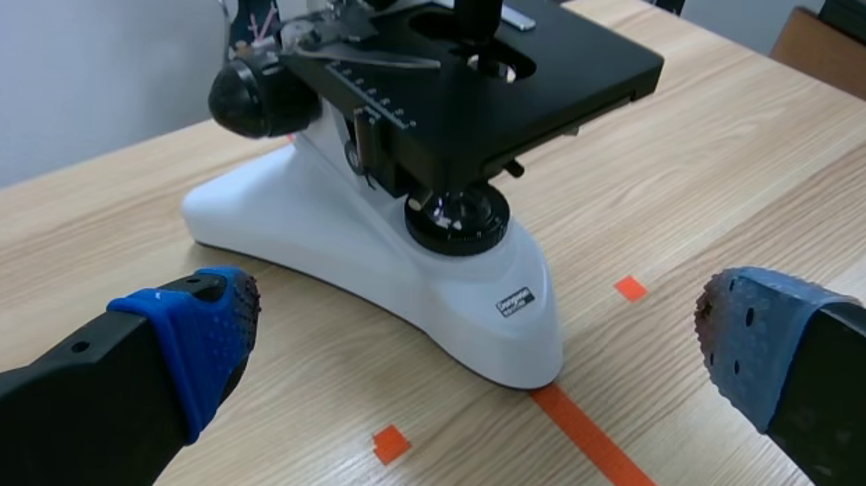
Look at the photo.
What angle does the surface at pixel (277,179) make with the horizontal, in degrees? 17 deg
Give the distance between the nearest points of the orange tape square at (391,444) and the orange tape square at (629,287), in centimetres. 20 cm
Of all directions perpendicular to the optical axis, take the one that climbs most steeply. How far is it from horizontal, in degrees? 46 deg
